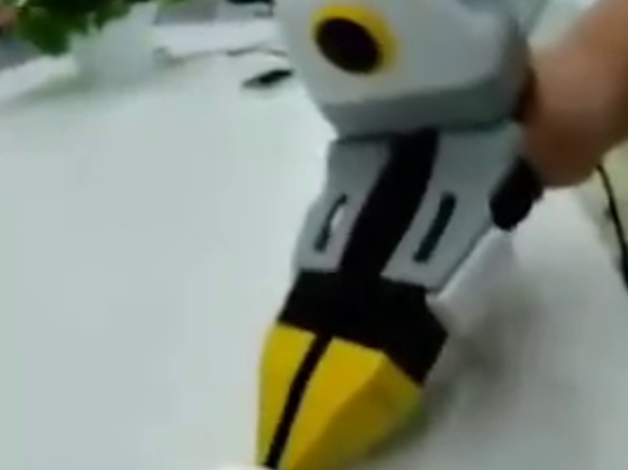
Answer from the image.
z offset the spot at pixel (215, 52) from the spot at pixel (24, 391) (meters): 0.762
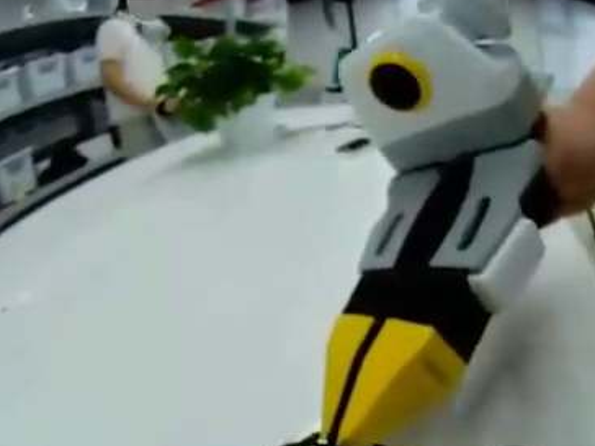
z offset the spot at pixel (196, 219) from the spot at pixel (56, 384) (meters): 0.237
